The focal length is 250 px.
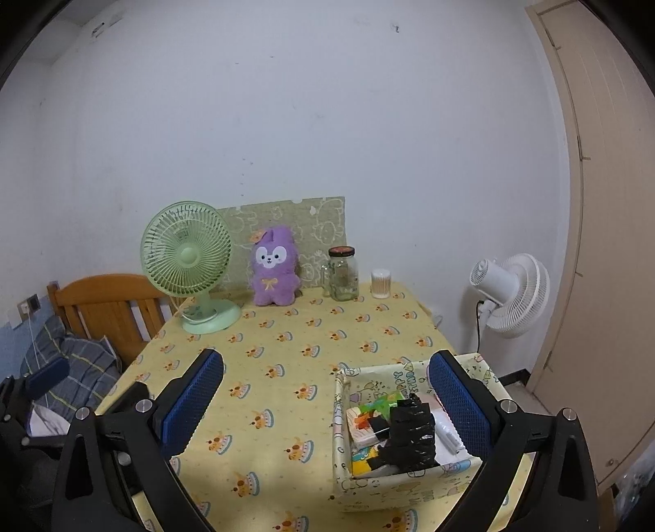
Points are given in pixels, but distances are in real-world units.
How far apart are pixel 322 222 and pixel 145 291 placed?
2.226 feet

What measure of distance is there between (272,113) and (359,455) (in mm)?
809

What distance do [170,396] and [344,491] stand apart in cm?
16.4

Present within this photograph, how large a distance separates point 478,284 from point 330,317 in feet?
1.504

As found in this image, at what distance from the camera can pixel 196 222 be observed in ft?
1.551

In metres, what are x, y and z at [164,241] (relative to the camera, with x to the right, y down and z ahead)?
(-0.335, -0.082, 0.445)

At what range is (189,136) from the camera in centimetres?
61.3

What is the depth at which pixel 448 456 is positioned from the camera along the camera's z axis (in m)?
0.200

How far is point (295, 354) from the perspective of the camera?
489mm

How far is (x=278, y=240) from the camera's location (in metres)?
0.703

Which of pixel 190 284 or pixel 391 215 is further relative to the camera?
pixel 391 215

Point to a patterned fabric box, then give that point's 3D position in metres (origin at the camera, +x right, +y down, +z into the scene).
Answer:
[409,483], at (0.069, 0.166, 0.148)

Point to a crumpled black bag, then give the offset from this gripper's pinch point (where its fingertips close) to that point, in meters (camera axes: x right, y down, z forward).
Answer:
(412, 434), offset (0.077, 0.103, 0.060)

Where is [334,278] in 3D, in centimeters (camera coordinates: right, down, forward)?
(2.4, -0.6, 69.1)

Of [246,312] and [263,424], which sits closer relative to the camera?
[263,424]

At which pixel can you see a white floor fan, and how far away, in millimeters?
[512, 295], 631 millimeters

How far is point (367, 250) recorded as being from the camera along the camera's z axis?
30.62 inches

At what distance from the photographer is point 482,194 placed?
72.2 cm

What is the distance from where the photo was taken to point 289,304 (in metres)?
0.702

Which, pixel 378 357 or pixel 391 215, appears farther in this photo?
pixel 391 215
